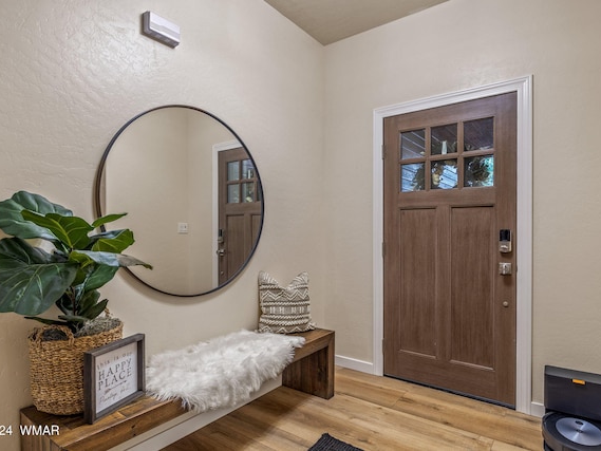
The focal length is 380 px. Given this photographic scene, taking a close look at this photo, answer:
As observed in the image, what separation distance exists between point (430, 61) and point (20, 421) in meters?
3.09

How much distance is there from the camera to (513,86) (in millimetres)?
2376

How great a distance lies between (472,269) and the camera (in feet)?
8.29

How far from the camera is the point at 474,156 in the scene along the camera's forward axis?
252 cm

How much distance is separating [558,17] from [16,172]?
298cm

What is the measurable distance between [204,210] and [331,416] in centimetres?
148

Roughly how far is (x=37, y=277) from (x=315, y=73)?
2611 millimetres

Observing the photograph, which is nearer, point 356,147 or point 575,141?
point 575,141

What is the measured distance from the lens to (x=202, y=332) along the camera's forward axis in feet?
7.37

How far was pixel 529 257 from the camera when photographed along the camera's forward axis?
232 cm

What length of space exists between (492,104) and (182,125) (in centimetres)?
198

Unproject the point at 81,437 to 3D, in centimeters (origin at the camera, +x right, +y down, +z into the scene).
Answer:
(-74, 72, 130)

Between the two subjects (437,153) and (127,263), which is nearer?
(127,263)

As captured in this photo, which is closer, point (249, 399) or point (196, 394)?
point (196, 394)

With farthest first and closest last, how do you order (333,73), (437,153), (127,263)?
(333,73), (437,153), (127,263)

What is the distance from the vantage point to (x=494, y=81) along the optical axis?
2.45m

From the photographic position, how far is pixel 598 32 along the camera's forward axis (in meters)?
2.12

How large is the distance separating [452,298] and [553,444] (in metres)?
0.98

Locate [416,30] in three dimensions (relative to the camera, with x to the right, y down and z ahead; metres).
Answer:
(0.87, -1.46, 2.78)

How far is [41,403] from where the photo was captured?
143cm

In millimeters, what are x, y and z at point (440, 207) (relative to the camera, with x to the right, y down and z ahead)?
(998, -127, 2639)

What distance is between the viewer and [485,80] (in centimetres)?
249

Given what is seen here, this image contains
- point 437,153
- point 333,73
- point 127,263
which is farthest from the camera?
point 333,73
